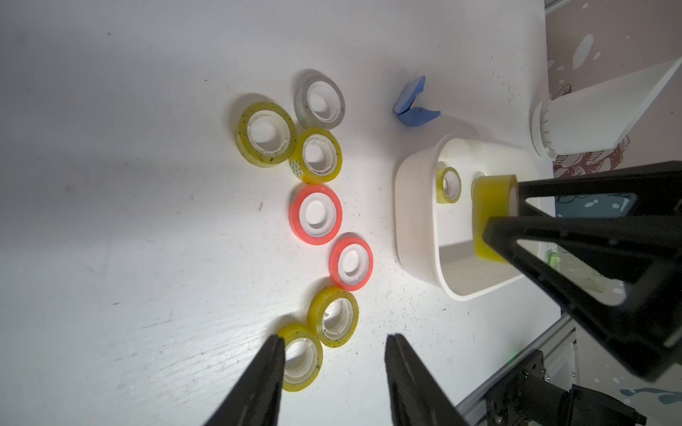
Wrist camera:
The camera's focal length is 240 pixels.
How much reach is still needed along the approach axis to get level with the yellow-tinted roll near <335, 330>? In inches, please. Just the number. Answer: 3.7
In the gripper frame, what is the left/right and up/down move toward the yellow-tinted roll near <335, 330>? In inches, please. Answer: left: 0.1, down: 4.5
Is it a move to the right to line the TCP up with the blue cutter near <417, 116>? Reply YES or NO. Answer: YES
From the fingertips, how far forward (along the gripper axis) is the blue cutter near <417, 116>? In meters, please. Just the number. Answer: 0.238
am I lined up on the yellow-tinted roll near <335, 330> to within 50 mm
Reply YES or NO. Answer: NO
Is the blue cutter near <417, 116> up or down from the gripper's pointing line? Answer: up
